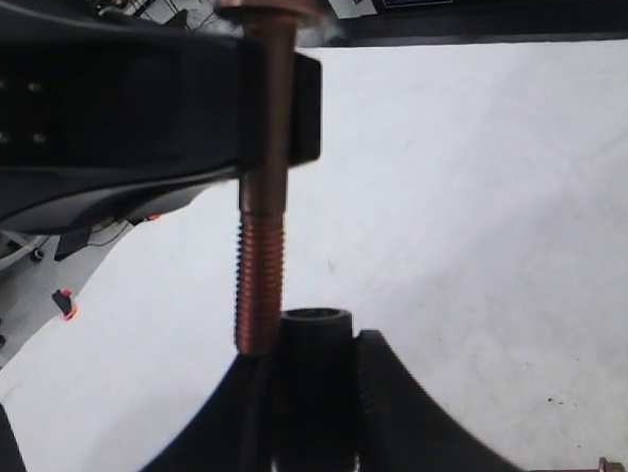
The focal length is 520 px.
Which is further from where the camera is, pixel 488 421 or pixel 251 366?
pixel 488 421

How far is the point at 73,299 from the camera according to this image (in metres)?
0.626

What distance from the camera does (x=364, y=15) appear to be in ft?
2.349

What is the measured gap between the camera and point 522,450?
286 mm

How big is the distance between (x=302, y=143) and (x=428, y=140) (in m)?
0.390

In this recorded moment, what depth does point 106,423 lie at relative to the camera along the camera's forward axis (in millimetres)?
466

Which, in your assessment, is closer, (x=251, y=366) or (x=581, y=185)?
(x=251, y=366)

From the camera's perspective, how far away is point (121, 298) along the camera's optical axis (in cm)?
57.6

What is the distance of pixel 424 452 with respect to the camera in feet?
0.244

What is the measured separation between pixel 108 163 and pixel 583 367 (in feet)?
0.925

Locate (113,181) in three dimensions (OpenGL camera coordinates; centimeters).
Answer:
(-4.1, 1.1, -10.6)

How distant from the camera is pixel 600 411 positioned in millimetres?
278

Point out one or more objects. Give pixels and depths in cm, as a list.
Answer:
- bolt (261, 264): 10.1 cm
- sleeve (316, 414): 10.6 cm

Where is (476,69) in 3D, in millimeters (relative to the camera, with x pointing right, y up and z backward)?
(154, 158, -498)

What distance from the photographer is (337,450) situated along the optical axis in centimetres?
10.7

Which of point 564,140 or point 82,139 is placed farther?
point 564,140

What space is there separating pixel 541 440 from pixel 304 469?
0.736ft

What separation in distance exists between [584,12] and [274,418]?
51.0 cm
